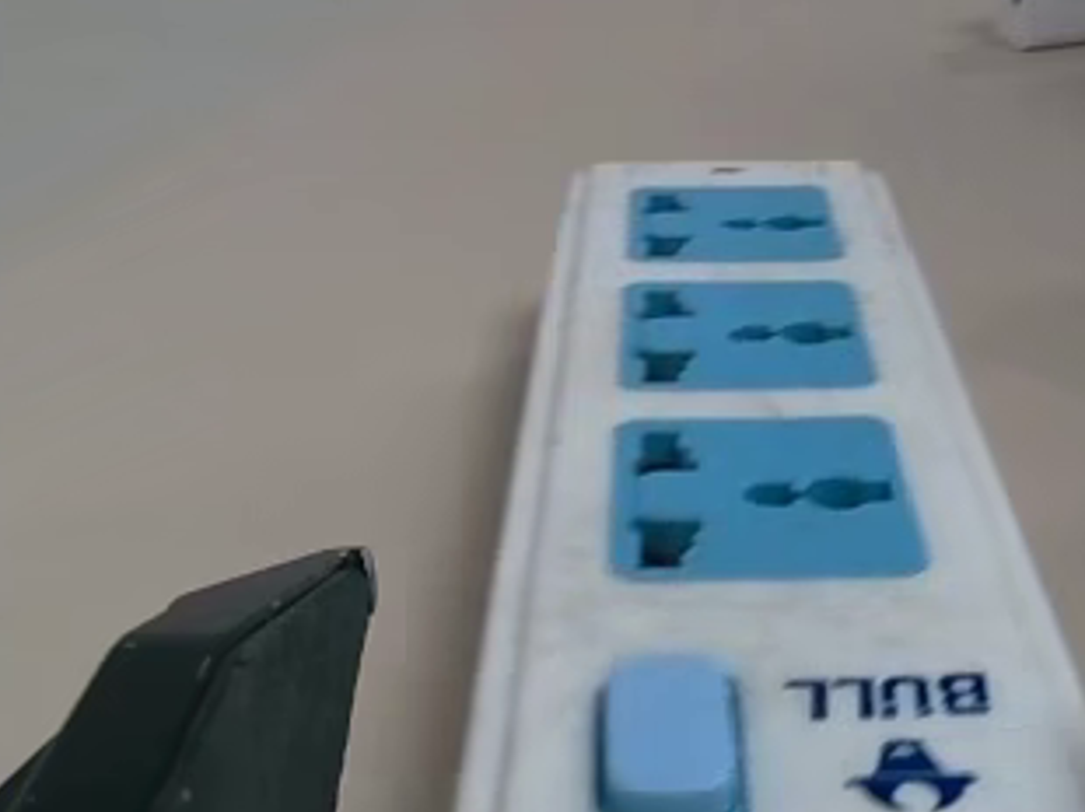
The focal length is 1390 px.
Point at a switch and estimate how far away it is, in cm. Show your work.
Position in the image: (673, 775)
Edge pixels: (600, 743), (740, 743)
Size in pixels = 740 - 600 = 140 px
True size ≈ 1.2 cm
Distance = focal length × true size / size in pixels = 1390 × 1.2 / 140 = 11.9 cm
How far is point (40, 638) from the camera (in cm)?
19.0
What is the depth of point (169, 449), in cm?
23.1
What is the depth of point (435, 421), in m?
0.236
